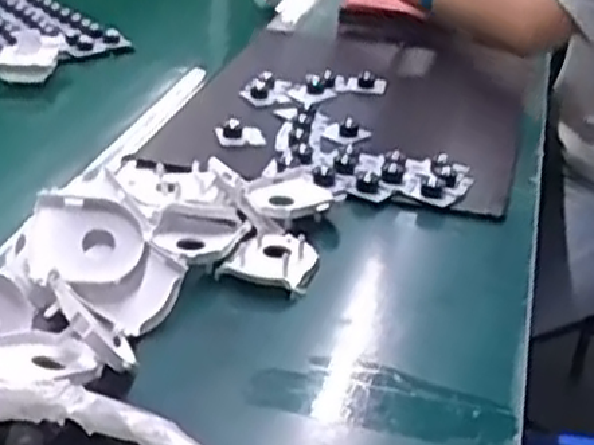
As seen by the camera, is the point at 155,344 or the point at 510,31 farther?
the point at 510,31

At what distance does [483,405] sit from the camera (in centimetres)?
62.6

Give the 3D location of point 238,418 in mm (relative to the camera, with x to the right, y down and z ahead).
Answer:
(-37, 126, 612)

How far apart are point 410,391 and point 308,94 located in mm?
510

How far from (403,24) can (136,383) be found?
71.6 centimetres

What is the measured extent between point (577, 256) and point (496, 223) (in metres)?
0.400

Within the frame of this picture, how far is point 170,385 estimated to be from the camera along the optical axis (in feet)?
2.090

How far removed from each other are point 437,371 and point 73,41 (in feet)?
2.341

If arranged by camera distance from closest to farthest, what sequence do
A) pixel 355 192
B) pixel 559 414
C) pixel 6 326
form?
pixel 6 326, pixel 355 192, pixel 559 414

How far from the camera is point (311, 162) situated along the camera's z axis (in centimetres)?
90.3

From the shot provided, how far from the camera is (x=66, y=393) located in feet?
1.695

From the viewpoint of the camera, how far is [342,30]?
4.221ft

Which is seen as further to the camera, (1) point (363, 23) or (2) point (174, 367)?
(1) point (363, 23)

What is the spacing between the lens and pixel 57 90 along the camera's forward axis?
3.612 ft

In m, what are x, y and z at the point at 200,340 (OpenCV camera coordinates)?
(-0.069, 0.085, 0.691)

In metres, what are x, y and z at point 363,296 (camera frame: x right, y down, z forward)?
(0.050, 0.056, 0.731)

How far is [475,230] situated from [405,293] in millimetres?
139

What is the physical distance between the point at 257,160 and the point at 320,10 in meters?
0.460

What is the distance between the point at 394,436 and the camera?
1.985 feet

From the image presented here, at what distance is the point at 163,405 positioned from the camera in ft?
2.037

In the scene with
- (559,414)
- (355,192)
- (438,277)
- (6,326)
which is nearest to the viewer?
(6,326)

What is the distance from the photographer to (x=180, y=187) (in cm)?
84.7
